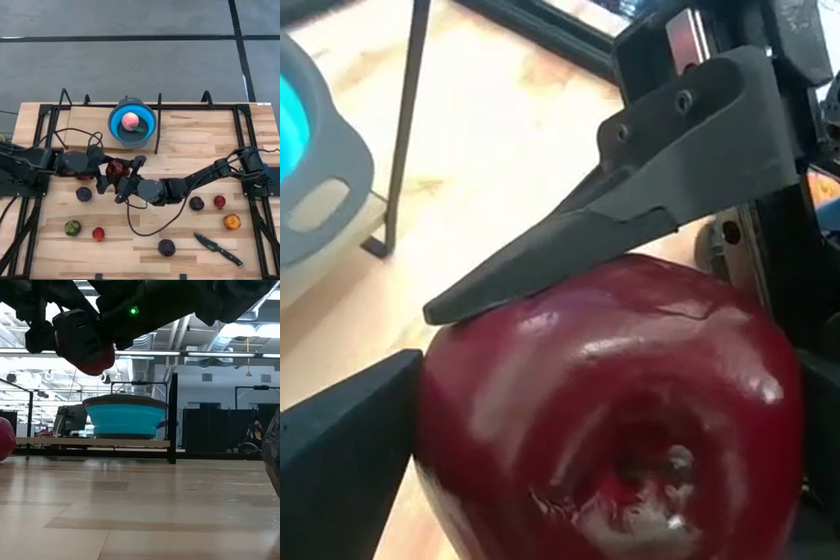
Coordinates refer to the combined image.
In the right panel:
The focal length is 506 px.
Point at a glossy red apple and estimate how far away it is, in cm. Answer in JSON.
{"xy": [617, 412], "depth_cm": 8.2}
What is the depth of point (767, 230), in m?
0.121
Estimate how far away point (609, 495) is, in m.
0.082
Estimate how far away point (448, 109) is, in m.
0.434
